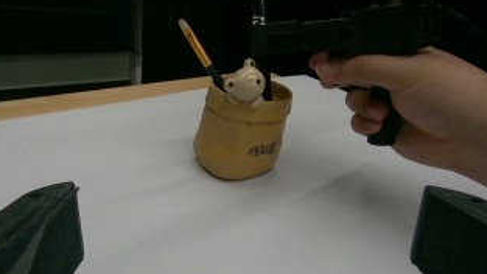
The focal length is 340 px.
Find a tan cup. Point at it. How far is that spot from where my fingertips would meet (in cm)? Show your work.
Where the fingertips would meet: at (241, 201), depth ~ 11.4 cm
Tan cup: at (237, 144), depth ~ 29.3 cm
Forward = object depth - fingertip depth = 29.3 - 11.4 = 17.9 cm
Right of the fingertips ~ 1.2 cm
Down from the fingertips ~ -3.8 cm
Straight-line distance = sqrt(forward**2 + right**2 + down**2) = sqrt(17.9**2 + 1.2**2 + (-3.8)**2) = 18.3 cm
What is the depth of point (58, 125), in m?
0.363
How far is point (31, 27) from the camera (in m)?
1.451
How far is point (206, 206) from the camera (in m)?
0.281
